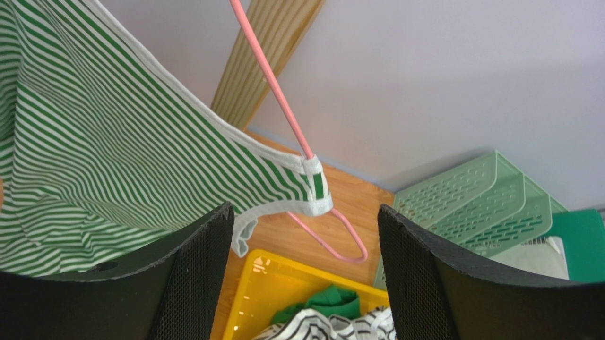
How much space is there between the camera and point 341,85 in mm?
521

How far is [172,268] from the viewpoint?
0.272ft

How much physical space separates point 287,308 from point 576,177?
2.090ft

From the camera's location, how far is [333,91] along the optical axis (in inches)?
21.10

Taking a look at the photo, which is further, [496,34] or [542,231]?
[542,231]

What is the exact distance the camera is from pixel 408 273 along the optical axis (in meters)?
0.105

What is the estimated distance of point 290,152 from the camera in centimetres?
69.0

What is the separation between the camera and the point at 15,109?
304mm

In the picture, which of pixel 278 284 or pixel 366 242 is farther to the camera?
pixel 366 242

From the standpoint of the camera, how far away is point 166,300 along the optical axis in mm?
80

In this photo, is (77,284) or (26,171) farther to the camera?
(26,171)

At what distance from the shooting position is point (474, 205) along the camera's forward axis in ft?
2.060

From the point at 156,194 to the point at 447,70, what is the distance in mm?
433

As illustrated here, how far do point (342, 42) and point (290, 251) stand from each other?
1.271ft

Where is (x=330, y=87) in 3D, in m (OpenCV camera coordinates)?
(0.041, -0.148, 0.529)

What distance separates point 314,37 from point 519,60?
294 mm

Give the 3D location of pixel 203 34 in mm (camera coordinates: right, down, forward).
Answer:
(-161, -217, 476)
